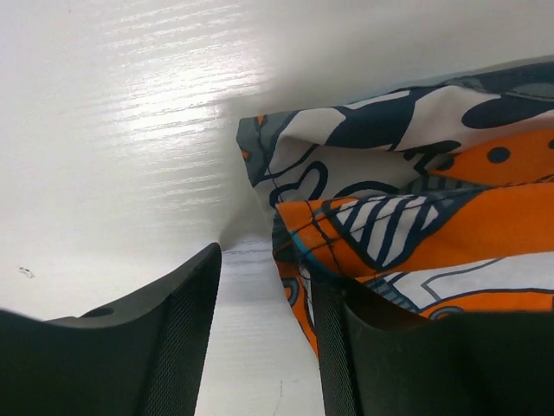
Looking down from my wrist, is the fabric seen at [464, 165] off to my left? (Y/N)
N
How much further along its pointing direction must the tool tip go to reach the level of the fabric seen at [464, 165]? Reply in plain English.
The along-axis distance from the fingertips to the fabric seen at [464, 165] works out to 0.007 metres.
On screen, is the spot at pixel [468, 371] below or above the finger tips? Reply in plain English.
In the picture, the spot at pixel [468, 371] is below the finger tips.
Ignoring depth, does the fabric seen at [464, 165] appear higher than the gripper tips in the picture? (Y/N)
Y.
